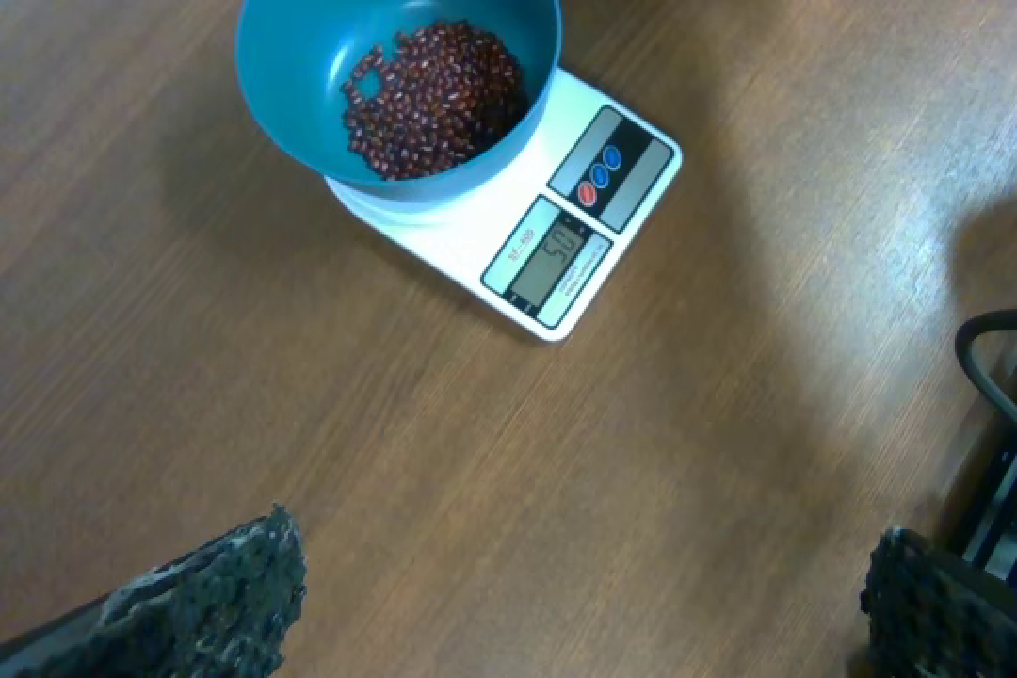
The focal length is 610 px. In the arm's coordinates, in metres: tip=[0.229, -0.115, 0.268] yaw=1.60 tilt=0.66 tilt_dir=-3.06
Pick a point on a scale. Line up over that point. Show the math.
Scale: at (526, 238)
Spot straight below the gripper: (611, 489)
Gap right in the picture ≈ -0.054 m
Gap up in the picture ≈ 0.151 m
Picture right, in the arm's axes = (cos(yaw), sin(yaw)) = (cos(1.60), sin(1.60)) = (-0.029, 1.000)
Picture up, in the arm's axes = (-sin(yaw), cos(yaw)) = (-1.000, -0.029)
Move = gap right × picture right + gap up × picture up = -0.054 × (-0.029, 1.000) + 0.151 × (-1.000, -0.029) = (-0.149, -0.058) m
New position = tip + move = (0.229, -0.115) + (-0.149, -0.058) = (0.080, -0.173) m
Length of the move = √((-0.149)² + (-0.058)²) = 0.160 m
Lined up before the move (within 0.02 m)? 0.160 ≥ 0.02, so no
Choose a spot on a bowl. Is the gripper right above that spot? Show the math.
Bowl: at (304, 38)
Spot straight below the gripper: (611, 489)
Gap right in the picture ≈ -0.178 m
Gap up in the picture ≈ 0.251 m
Picture right, in the arm's axes = (cos(yaw), sin(yaw)) = (cos(1.60), sin(1.60)) = (-0.029, 1.000)
Picture up, in the arm's axes = (-sin(yaw), cos(yaw)) = (-1.000, -0.029)
Move = gap right × picture right + gap up × picture up = -0.178 × (-0.029, 1.000) + 0.251 × (-1.000, -0.029) = (-0.246, -0.185) m
New position = tip + move = (0.229, -0.115) + (-0.246, -0.185) = (-0.017, -0.300) m
Length of the move = √((-0.246)² + (-0.185)²) = 0.308 m
Lined up (within 0.02 m)? 0.308 ≥ 0.02, so no
